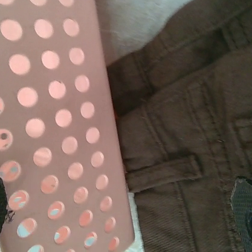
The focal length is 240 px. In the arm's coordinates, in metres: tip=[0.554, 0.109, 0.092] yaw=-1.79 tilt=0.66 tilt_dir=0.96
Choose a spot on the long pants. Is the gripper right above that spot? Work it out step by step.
Long pants: at (206, 113)
Where the gripper would land: (179, 141)
Gap right in the image ≈ 0.015 m
Gap up in the image ≈ 0.021 m
Image right, in the arm's axes = (cos(yaw), sin(yaw)) = (cos(-1.79), sin(-1.79)) = (-0.217, -0.976)
Image up, in the arm's axes = (-sin(yaw), cos(yaw)) = (0.976, -0.217)
Move = gap right × image right + gap up × image up = 0.015 × (-0.217, -0.976) + 0.021 × (0.976, -0.217) = (0.017, -0.019) m
Target = tip + move = (0.554, 0.109) + (0.017, -0.019) = (0.571, 0.090) m
Length of the move = √(0.017² + (-0.019)²) = 0.025 m
Lined up (within 0.02 m)? 0.025 ≥ 0.02, so no
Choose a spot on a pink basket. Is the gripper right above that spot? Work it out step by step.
Pink basket: at (37, 95)
Where the gripper would land: (179, 141)
Gap right in the image ≈ -0.043 m
Gap up in the image ≈ 0.037 m
Image right, in the arm's axes = (cos(yaw), sin(yaw)) = (cos(-1.79), sin(-1.79)) = (-0.217, -0.976)
Image up, in the arm's axes = (-sin(yaw), cos(yaw)) = (0.976, -0.217)
Move = gap right × image right + gap up × image up = -0.043 × (-0.217, -0.976) + 0.037 × (0.976, -0.217) = (0.045, 0.034) m
Target = tip + move = (0.554, 0.109) + (0.045, 0.034) = (0.599, 0.143) m
Length of the move = √(0.045² + 0.034²) = 0.056 m
Lined up (within 0.02 m)? 0.056 ≥ 0.02, so no
